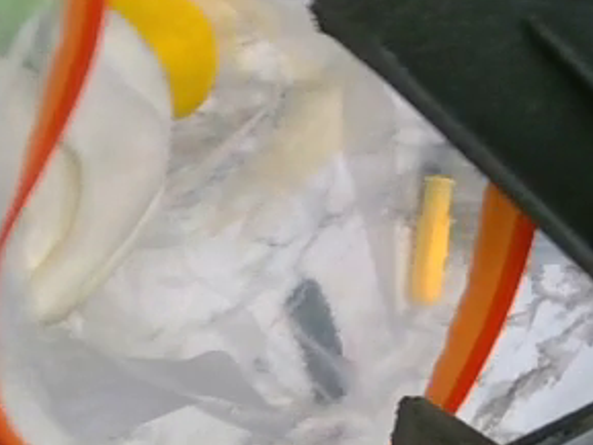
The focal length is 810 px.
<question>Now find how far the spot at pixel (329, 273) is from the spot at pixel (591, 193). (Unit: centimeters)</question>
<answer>32.7 cm.</answer>
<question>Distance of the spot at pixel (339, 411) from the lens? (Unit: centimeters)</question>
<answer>49.5 cm.</answer>
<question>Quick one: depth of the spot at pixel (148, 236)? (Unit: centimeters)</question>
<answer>40.1 cm.</answer>
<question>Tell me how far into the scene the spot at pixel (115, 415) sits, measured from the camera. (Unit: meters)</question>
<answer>0.396 m.</answer>
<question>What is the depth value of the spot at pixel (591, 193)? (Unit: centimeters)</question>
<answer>15.8 cm.</answer>
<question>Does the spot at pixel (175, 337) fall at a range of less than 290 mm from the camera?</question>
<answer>No.</answer>
